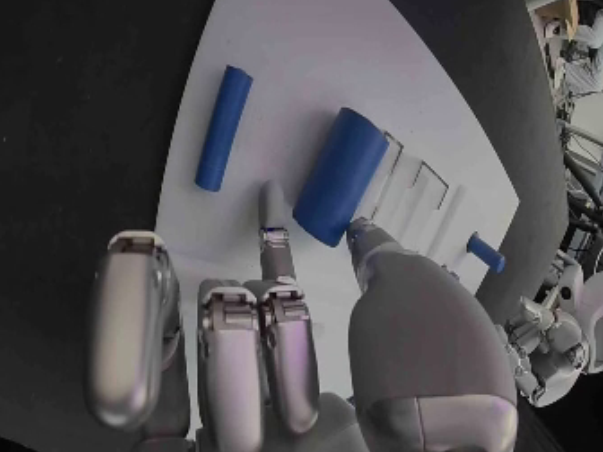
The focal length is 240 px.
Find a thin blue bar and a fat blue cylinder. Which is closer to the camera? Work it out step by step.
Thin blue bar: pixel (223, 128), depth ≈ 10.3 cm
Fat blue cylinder: pixel (338, 176), depth ≈ 12.5 cm
Depths: 10.3 < 12.5
Answer: thin blue bar
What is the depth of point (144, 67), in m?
0.09
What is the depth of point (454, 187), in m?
0.20
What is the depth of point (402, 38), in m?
0.13
